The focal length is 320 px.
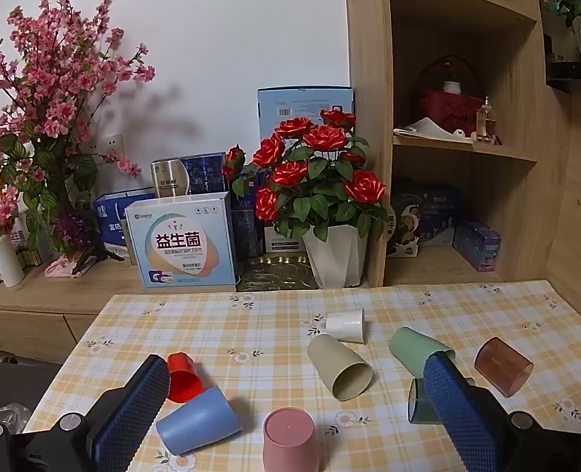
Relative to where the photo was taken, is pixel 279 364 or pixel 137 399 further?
pixel 279 364

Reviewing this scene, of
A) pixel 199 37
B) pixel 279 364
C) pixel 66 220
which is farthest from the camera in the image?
pixel 66 220

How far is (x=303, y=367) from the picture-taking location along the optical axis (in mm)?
500

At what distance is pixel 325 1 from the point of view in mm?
782

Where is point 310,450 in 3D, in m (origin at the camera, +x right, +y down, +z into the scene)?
(0.021, 0.223, 0.275)

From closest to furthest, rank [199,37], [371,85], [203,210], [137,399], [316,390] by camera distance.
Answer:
[137,399] → [316,390] → [371,85] → [203,210] → [199,37]

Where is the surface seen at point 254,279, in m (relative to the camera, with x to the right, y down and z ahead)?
(-0.098, 0.117, 0.840)

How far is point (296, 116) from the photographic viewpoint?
85.3 cm

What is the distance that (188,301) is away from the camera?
0.705 meters

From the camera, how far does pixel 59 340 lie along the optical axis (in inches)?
30.23

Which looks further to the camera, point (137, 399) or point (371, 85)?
point (371, 85)

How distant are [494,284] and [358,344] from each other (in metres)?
0.456

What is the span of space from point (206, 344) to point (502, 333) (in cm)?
60.7

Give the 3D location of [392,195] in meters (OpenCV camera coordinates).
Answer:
(0.286, -0.118, 0.854)

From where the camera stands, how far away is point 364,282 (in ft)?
2.557

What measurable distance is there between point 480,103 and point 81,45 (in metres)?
1.237

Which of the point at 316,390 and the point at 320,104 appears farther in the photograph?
the point at 320,104

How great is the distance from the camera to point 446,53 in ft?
2.599

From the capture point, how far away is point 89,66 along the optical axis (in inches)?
24.89

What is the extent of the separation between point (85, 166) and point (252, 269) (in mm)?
667

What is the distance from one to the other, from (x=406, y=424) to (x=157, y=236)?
0.699 m

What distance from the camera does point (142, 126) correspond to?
0.940 meters

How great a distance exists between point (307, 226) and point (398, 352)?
31.6 cm
